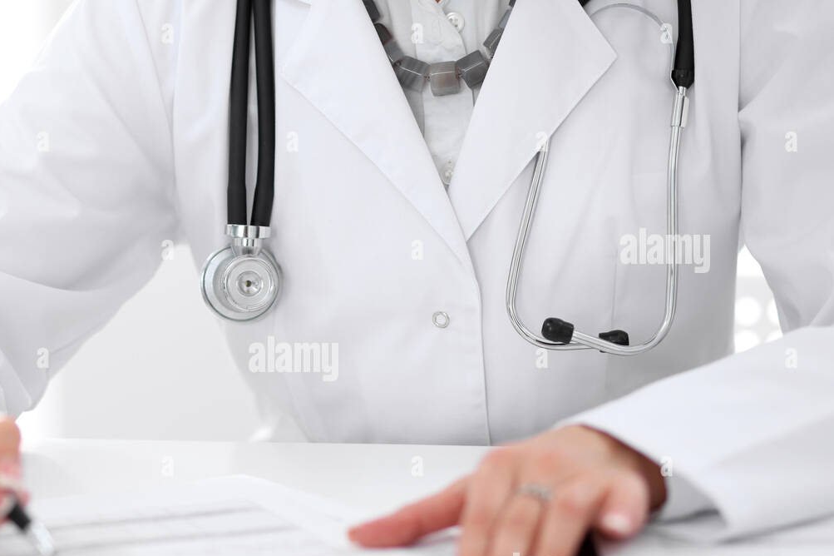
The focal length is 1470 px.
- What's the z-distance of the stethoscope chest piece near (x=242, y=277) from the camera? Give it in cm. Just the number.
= 90.0
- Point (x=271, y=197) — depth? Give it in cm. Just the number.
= 90.2
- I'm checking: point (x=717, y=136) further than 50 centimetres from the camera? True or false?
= true
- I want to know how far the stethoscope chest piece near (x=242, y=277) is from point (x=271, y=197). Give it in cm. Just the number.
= 5.2
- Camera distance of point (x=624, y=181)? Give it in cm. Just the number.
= 89.6
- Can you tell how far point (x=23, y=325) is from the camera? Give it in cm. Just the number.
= 93.1
